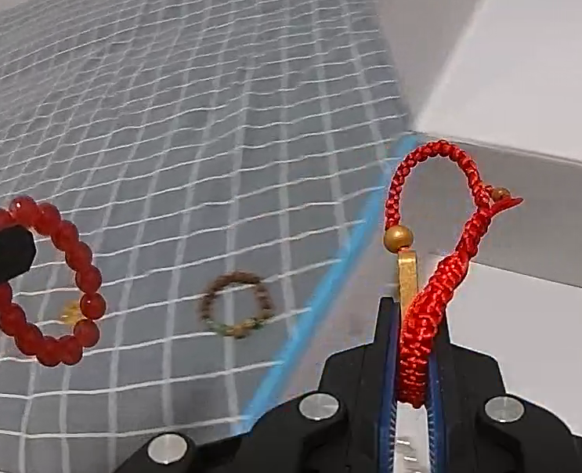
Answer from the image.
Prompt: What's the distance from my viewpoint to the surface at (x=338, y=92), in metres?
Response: About 0.559 meters.

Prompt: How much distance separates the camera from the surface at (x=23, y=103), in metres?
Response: About 0.764 meters.

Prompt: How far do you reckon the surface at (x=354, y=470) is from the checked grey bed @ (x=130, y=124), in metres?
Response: About 0.618 meters.

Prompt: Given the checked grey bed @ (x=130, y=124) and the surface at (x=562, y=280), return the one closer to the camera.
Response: The surface at (x=562, y=280).

